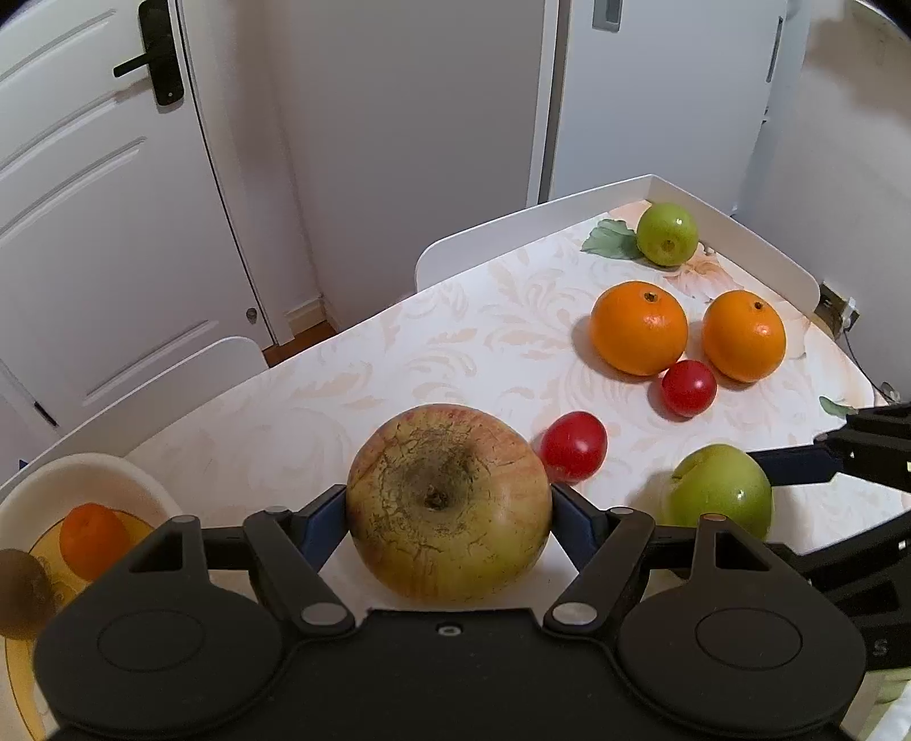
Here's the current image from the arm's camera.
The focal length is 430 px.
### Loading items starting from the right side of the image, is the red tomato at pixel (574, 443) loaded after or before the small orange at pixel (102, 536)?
before

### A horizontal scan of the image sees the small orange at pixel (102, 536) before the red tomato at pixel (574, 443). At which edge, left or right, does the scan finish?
right

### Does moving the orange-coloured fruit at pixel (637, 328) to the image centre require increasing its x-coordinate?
no

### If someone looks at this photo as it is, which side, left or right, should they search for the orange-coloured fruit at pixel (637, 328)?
right

